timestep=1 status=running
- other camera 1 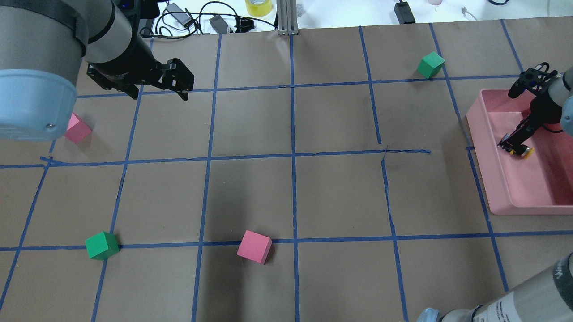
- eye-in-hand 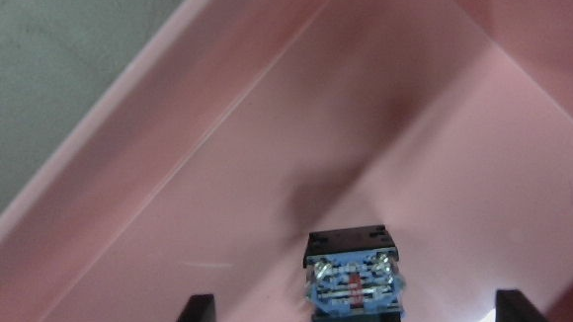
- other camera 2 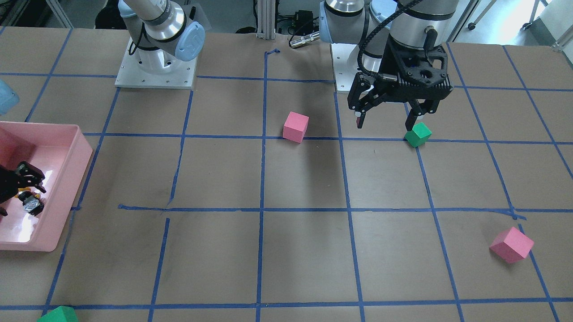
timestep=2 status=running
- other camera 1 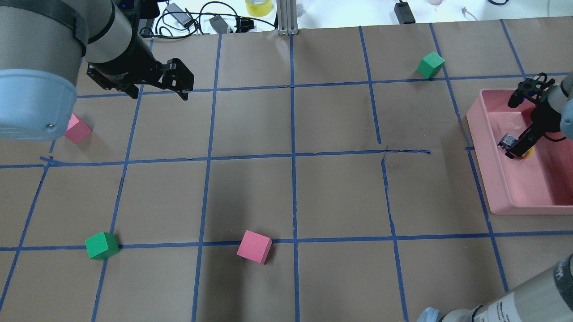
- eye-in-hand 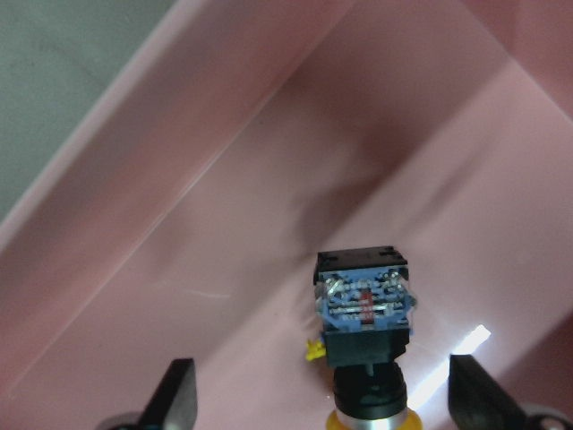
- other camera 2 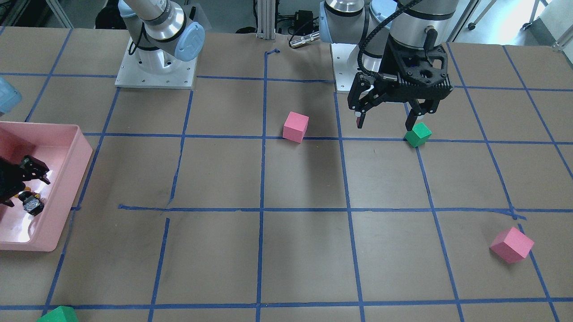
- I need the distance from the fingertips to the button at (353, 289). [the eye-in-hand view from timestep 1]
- 0.6 cm.
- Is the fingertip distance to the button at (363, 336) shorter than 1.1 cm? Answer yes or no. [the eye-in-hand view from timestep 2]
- No.
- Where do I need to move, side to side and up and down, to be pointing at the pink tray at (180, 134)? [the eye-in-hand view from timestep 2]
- 4.2 cm to the left and 8.5 cm up.
